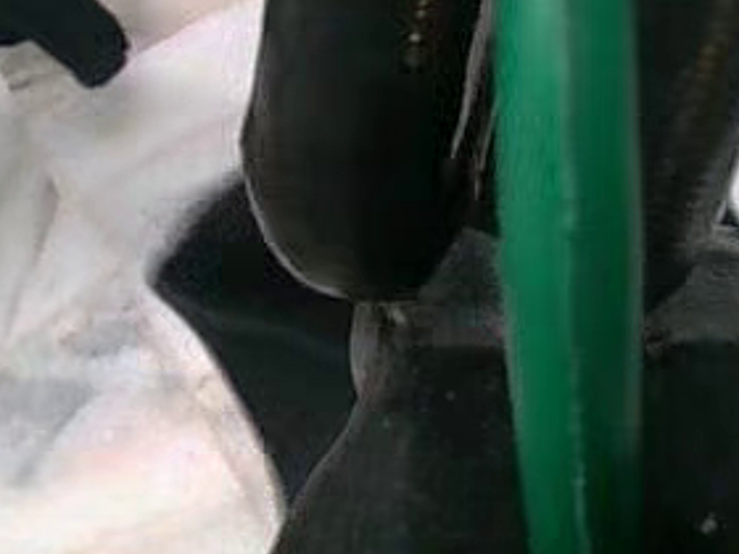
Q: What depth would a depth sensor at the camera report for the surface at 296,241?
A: approximately 75 millimeters
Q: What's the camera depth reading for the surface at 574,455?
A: approximately 55 millimeters
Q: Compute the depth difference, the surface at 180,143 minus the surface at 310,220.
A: approximately 917 millimeters
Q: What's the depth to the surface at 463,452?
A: approximately 63 millimeters
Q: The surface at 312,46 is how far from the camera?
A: approximately 64 millimeters
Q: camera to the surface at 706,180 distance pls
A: approximately 65 millimeters
